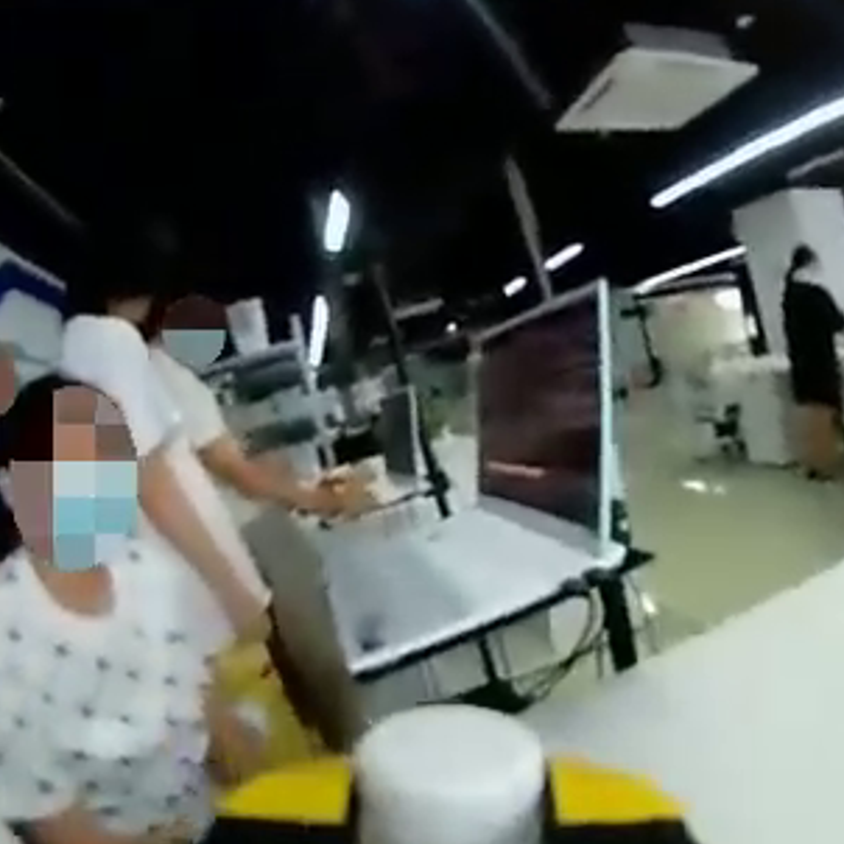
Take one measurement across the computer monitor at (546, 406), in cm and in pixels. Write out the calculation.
True span: about 22.9 cm
Edges: (546, 306), (546, 526)
Span in the image = 526 - 306 = 220 px
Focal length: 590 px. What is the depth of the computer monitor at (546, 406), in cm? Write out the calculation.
Depth = focal length * true span / span in the image = 590 * 22.9 / 220 = 61.4 cm
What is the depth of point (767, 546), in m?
2.603
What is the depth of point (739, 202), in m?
4.717
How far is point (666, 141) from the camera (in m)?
3.639
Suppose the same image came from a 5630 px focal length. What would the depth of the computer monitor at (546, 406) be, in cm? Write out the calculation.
Depth = focal length * true span / span in the image = 5630 * 22.9 / 220 = 586.0 cm
